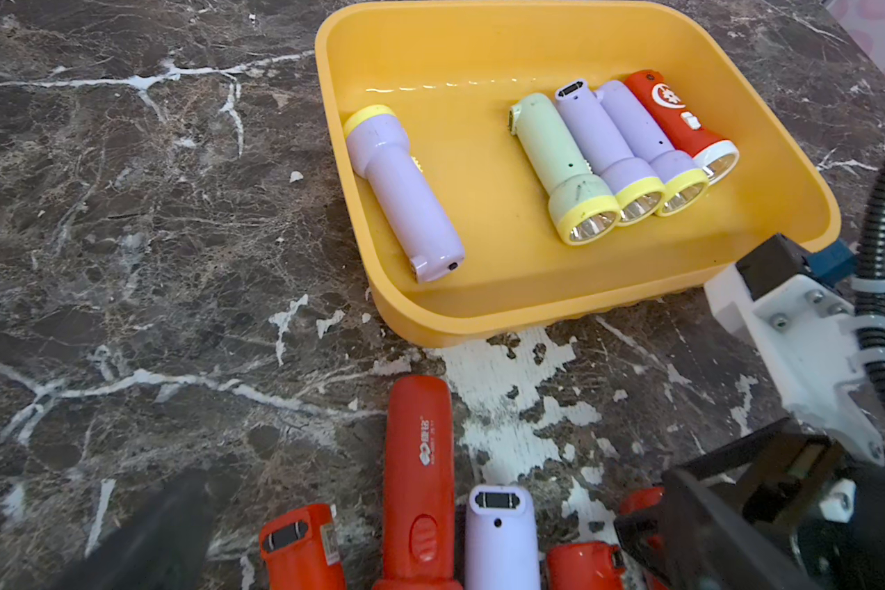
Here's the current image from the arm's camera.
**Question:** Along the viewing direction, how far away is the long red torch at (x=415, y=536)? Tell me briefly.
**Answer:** 21.4 cm.

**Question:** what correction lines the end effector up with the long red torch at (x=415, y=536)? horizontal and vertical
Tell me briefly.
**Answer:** 0.8 cm left and 12.7 cm down in the tool frame.

